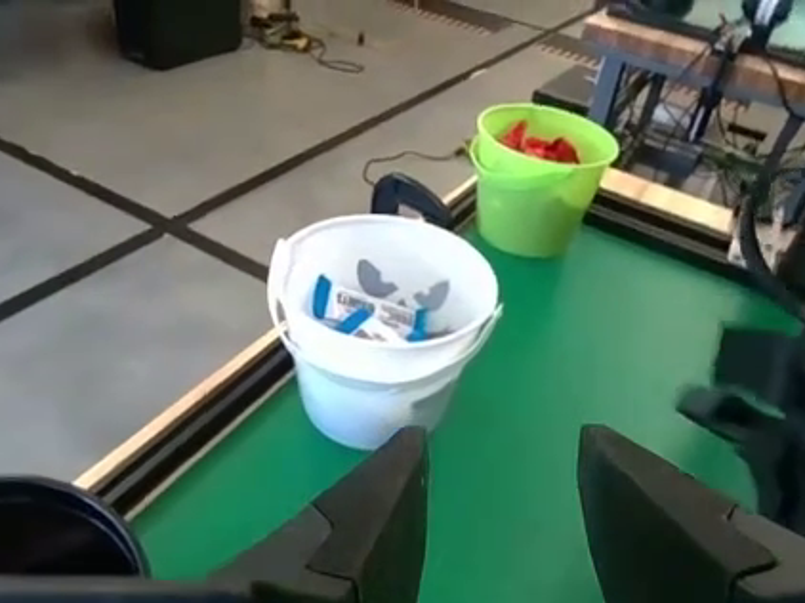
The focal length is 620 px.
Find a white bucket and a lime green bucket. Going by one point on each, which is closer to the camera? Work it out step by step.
White bucket: pixel (384, 256), depth ≈ 47.4 cm
Lime green bucket: pixel (536, 191), depth ≈ 59.9 cm
Depths: 47.4 < 59.9
Closer: white bucket
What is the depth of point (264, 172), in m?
2.47
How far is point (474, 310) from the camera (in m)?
0.44
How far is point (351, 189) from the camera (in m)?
2.46
